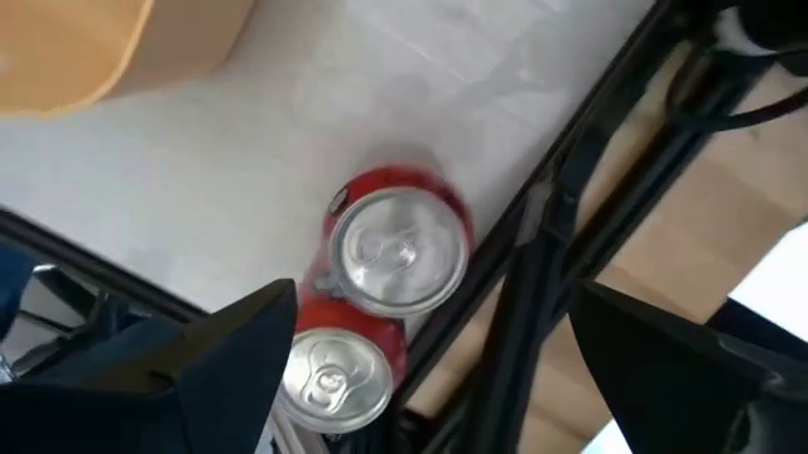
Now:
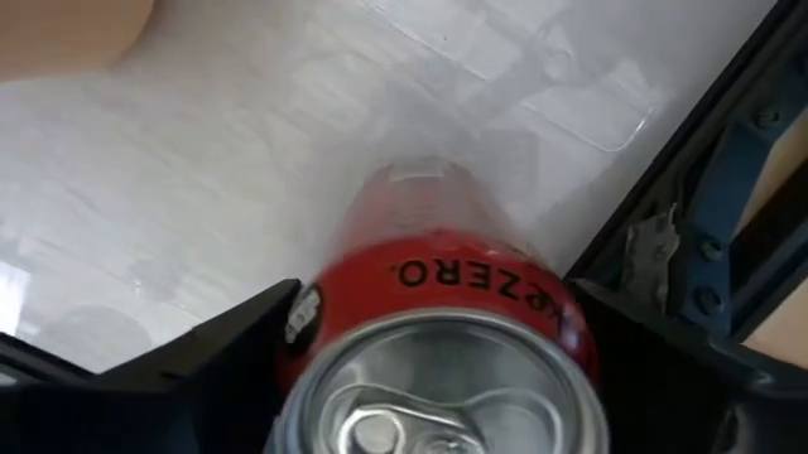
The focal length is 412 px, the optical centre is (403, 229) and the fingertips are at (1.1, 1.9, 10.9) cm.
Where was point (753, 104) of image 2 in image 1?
[601, 109]
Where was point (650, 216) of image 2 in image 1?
[542, 181]
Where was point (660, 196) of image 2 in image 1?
[548, 170]
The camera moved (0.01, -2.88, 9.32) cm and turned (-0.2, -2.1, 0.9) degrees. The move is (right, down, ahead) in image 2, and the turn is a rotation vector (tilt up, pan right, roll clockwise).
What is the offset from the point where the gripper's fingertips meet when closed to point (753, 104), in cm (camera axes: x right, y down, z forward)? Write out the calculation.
Same point in image 1: (601, 109)
Lens distortion: small
With the camera's turn undone = (601, 109) rotated by (0.2, 2.1, -0.9) degrees = (618, 102)
Disparity in x = 618 - 753 = -135 px
Pixels from centre = 618 - 403 = 215 px
Depth = (focal length * move right - pixels from centre * move ahead) / disparity = (412 * 0.01 - 215 * 9.32) / (-135) = (4.12 - 2003.8) / (-135) = -1999.68 / (-135) = 14.8 cm
Right of the camera ≈ 12.7 cm
Down from the camera ≈ -4.6 cm
Offset = (right, down, depth) - fingertips = (12.7, -4.6, 14.8) - (1.1, 1.9, 10.9) = (11.6, -6.5, 3.9) cm
Between the fingers? no
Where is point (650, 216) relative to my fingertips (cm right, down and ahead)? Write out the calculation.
Same point in image 1: (542, 181)
Lens distortion: small
With the camera's turn undone = (542, 181) rotated by (0.2, 2.1, -0.9) degrees = (558, 177)
Disparity in x = 558 - 650 = -92 px
Pixels from centre = 558 - 403 = 155 px
Depth = (focal length * move right - pixels from centre * move ahead) / disparity = (412 * 0.01 - 155 * 9.32) / (-92) = (4.12 - 1444.6) / (-92) = -1440.48 / (-92) = 15.7 cm
Right of the camera = (x - centre x) * depth / focal length = (650 - 403) * 15.7 / 412 = 9.4 cm
Down from the camera = (y - centre y) * depth / focal length = (216 - 229) * 15.7 / 412 = -0.5 cm
Offset = (right, down, depth) - fingertips = (9.4, -0.5, 15.7) - (1.1, 1.9, 10.9) = (8.3, -2.4, 4.8) cm
Between the fingers? no
